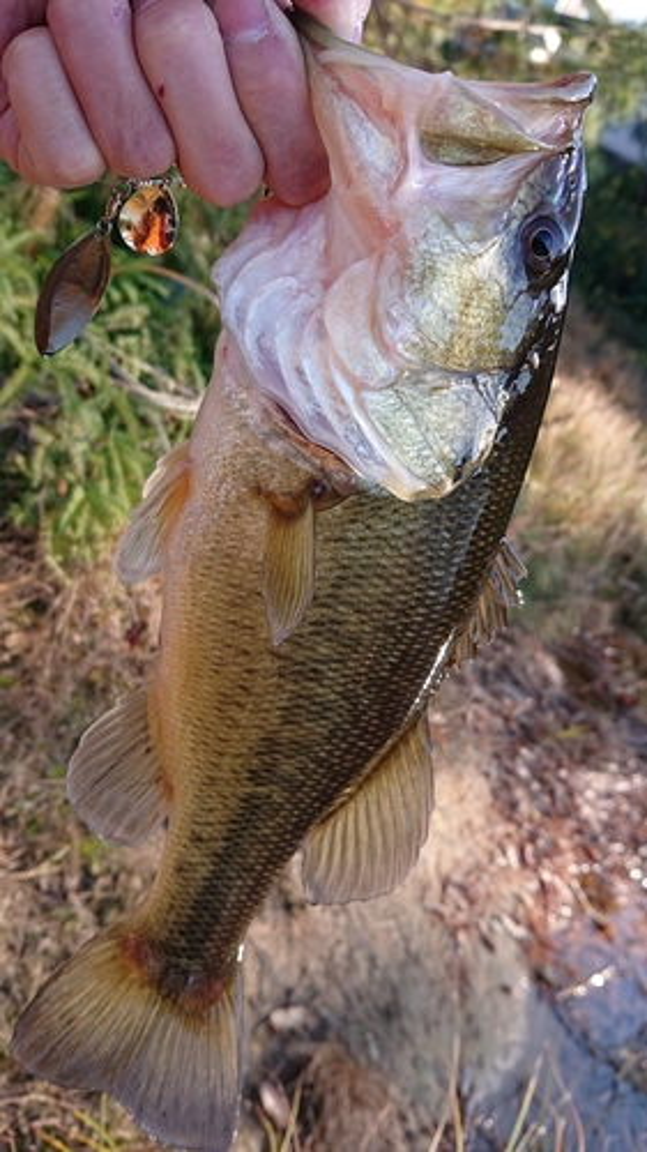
Question: What's the camera depth reading for the fishing lure (millimeters)? Reply in plain English.
Answer: Its depth is about 361 mm.

Question: Give the depth of the spot at x=353, y=749 relative to the camera. [millimeters] Reply in plain English.
Answer: The depth is 425 mm.

Question: does the spot at x=263, y=768 sit further than 800 mm away from the lens
Answer: Nope.

Question: depth from camera for the spot at x=226, y=584
[millimeters] Reply in plain English.
Answer: Roughly 409 mm from the viewpoint.

Question: Estimate the camera's range to the spot at x=530, y=399. [millimeters] Reply in plain English.
Answer: The camera is 389 mm from the spot at x=530, y=399.

